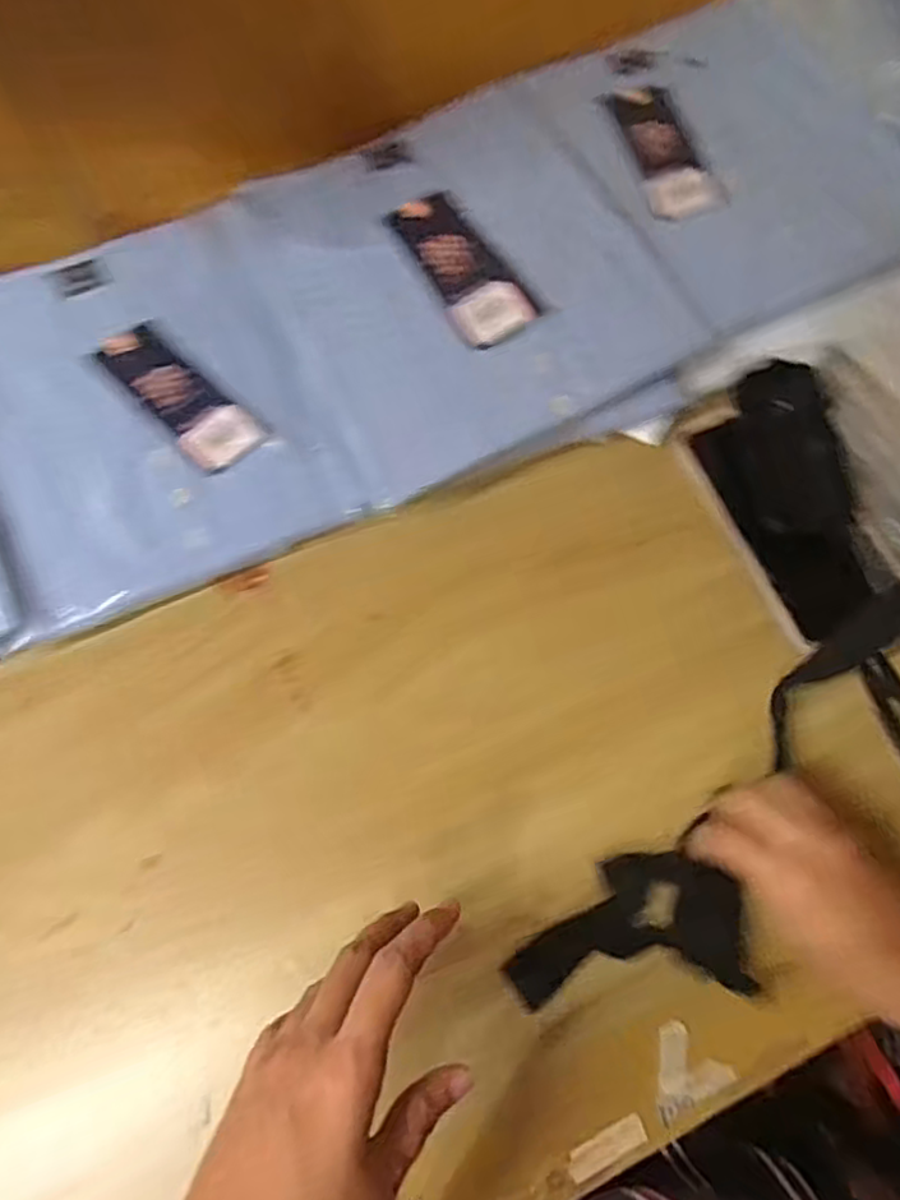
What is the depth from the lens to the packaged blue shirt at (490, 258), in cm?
49.6
